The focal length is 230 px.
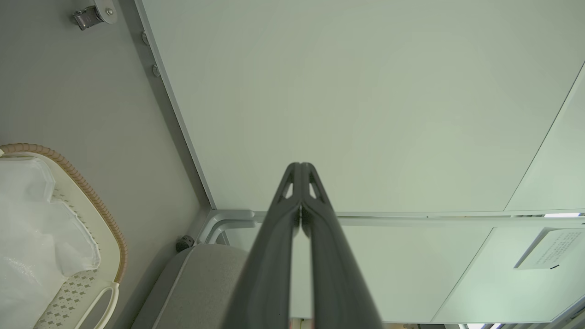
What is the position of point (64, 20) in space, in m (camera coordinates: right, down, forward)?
(-0.464, -0.292, 0.420)

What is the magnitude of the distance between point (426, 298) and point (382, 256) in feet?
1.641

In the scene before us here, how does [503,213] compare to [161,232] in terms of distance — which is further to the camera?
[503,213]

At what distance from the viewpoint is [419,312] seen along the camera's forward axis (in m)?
1.347

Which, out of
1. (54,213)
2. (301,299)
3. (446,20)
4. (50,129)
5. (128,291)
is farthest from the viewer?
(301,299)

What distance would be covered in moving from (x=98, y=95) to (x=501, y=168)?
1.166 metres

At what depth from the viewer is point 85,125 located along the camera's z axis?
480 millimetres

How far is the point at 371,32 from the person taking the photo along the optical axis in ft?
1.712

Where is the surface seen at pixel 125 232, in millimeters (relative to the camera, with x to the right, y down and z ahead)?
(-441, 181, 589)

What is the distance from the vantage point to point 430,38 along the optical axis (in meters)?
0.513

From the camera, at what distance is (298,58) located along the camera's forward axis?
575 mm

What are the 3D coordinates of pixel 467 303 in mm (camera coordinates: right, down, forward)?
(999, 797, 1249)

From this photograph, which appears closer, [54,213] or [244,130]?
[54,213]

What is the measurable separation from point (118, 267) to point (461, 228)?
3.646 ft

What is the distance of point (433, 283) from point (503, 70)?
1062 mm

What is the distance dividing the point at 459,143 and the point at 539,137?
233 mm

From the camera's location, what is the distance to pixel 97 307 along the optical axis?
0.494 m

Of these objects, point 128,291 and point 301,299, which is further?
point 301,299

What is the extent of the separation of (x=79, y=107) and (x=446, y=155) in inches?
38.52

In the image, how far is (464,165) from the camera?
2.343 ft

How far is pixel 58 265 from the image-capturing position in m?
0.382

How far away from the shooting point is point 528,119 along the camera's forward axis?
0.600m

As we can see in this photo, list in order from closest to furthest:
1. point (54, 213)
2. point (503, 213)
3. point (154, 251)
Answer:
1. point (54, 213)
2. point (154, 251)
3. point (503, 213)
